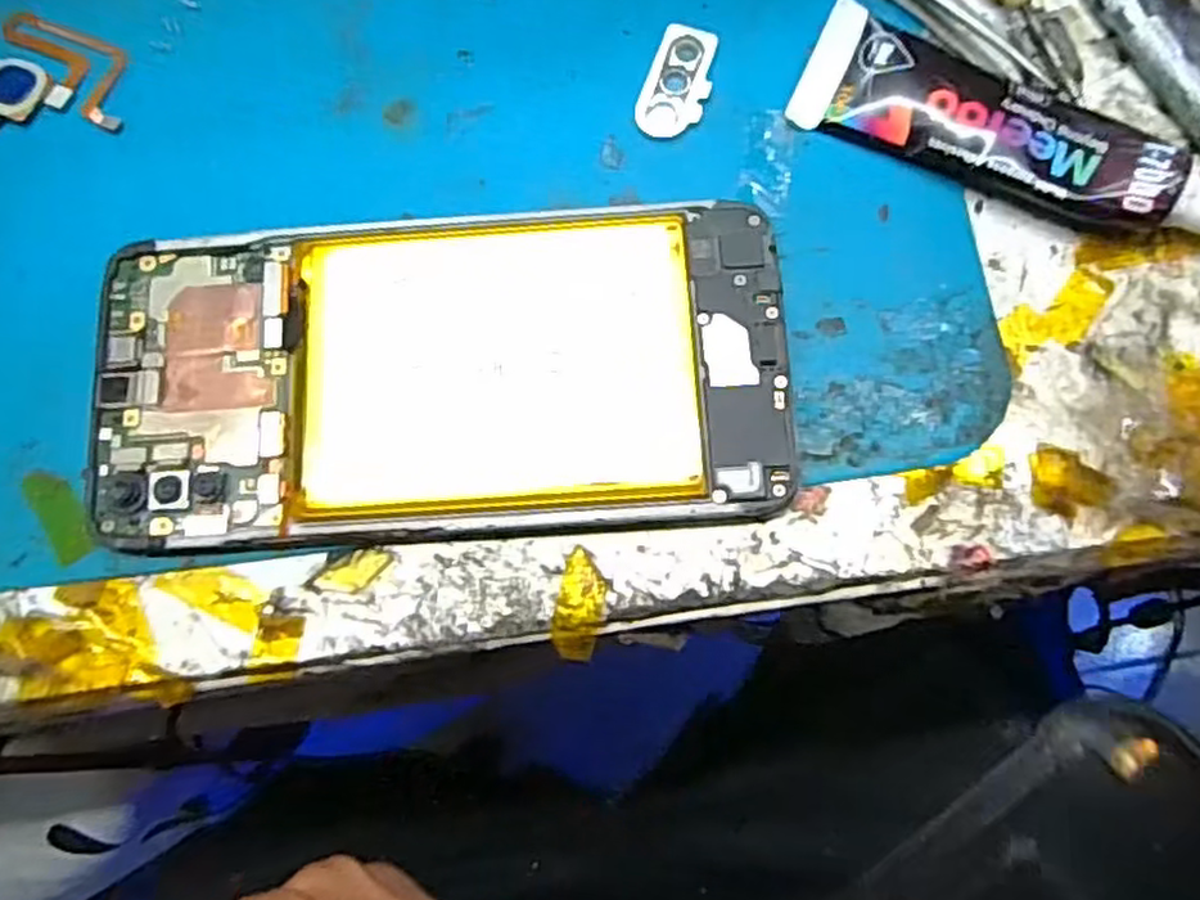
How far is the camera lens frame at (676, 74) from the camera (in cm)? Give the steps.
Edges: (697, 28), (657, 139)
Actual span across the line of sight ≈ 2.9 cm
Apparent span = √((697 - 657)² + (139 - 28)²) = 118 px
Focal length ≈ 840 px
Distance = focal length × actual span / apparent span = 840 × 2.9 / 118 = 20.6 cm
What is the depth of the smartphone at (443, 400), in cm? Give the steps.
Edges: (94, 395), (788, 355)
Actual span across the line of sight ≈ 15.6 cm
Apparent span = √((788 - 94)² + (395 - 355)²) = 695 px
Distance = focal length × actual span / apparent span = 840 × 15.6 / 695 = 18.9 cm
